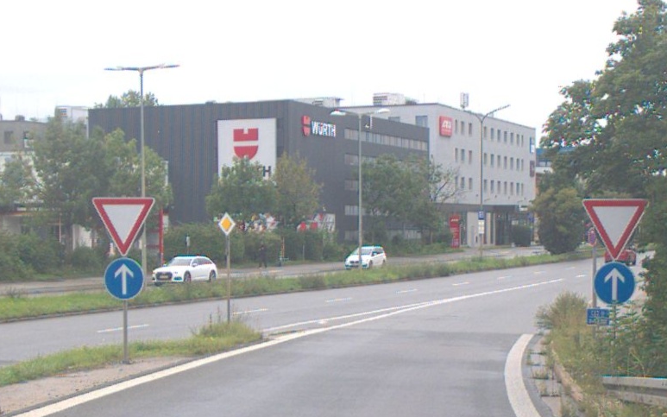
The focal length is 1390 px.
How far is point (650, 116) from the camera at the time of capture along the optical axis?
998 inches

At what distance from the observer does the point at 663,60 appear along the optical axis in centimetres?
2418

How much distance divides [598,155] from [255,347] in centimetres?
906

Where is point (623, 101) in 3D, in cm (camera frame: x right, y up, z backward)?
(509, 178, -2474)

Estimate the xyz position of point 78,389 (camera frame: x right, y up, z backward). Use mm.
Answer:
(-3694, -2493, -19966)

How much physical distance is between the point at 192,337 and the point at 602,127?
9492 millimetres

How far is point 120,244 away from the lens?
26.0 meters

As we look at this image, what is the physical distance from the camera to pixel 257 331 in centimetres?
3400

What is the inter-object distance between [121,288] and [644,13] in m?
10.5

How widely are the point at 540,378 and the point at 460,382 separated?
77.7 inches

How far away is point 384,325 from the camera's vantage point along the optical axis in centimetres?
4049

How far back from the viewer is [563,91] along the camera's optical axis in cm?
2697

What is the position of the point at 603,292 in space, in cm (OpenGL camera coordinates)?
(485, -144, -2509)

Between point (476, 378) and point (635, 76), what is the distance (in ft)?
18.0

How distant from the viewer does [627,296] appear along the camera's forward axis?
82.1ft

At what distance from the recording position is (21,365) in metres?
25.3

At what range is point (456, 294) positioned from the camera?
58942 millimetres
